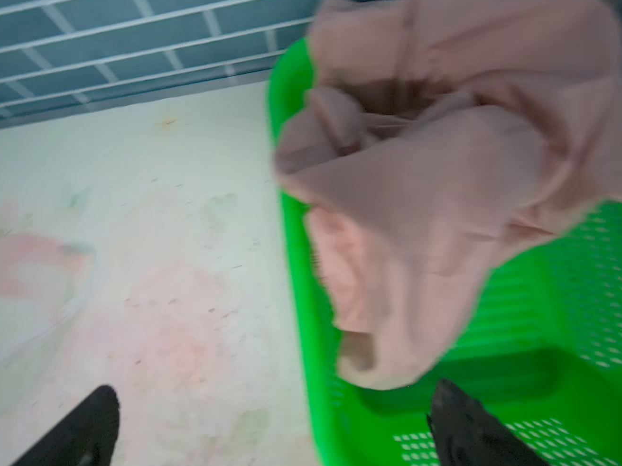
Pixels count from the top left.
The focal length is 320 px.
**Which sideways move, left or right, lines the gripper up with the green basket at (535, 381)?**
Right

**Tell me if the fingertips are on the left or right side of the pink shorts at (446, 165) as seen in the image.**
Left

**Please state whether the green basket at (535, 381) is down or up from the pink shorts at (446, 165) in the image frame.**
Down

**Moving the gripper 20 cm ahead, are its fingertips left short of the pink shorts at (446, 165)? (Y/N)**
N

